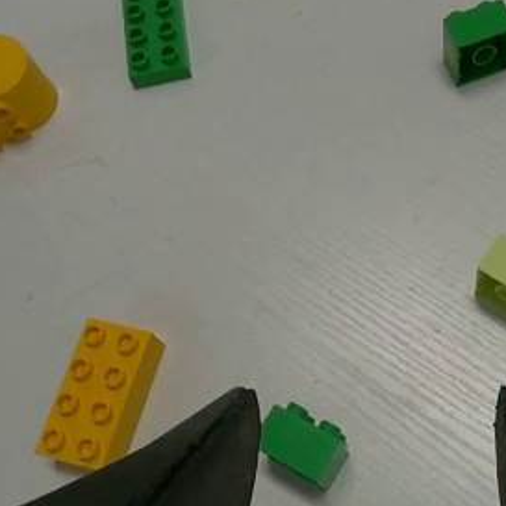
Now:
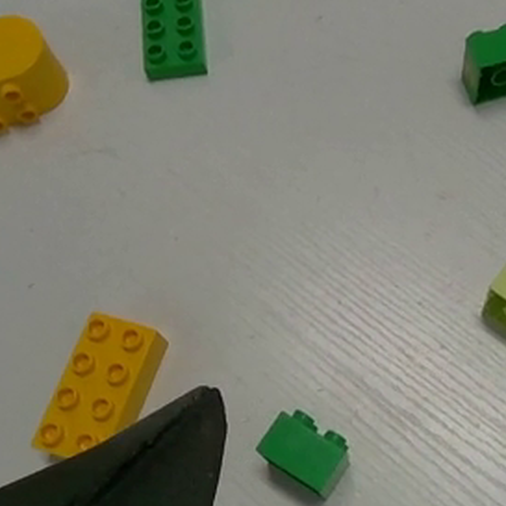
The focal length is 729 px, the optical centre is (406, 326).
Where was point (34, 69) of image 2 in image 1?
[20, 85]
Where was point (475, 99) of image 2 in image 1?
[458, 80]
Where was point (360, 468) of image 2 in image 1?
[360, 457]
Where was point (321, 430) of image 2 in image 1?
[316, 422]
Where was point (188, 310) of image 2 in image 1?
[183, 311]
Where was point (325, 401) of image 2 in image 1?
[322, 392]
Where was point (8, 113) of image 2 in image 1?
[0, 131]
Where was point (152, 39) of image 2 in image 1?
[135, 47]
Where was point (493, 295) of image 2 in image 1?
[483, 276]
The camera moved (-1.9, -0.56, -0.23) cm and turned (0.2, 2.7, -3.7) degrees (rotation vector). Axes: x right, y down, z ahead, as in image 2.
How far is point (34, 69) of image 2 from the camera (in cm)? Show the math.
Same point in image 1: (20, 85)
Lens distortion: too large to triangulate
Depth ≈ 35.4 cm
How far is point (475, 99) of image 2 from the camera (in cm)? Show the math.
Same point in image 1: (458, 80)
Lens distortion: small
With the camera's turn undone = (458, 80) rotated by (-0.2, -2.7, 3.7) degrees = (439, 86)
Shift in x = 439 − 475 = -36 px
Pixels from centre = 439 − 406 = 33 px
Depth = (focal length × move right − pixels from centre × move ahead) / shift = (729 × (-1.9) − 33 × (-0.23)) / (-36) = (-1385.1 − (-7.59)) / (-36) = -1377.51 / (-36) = 38.3 cm
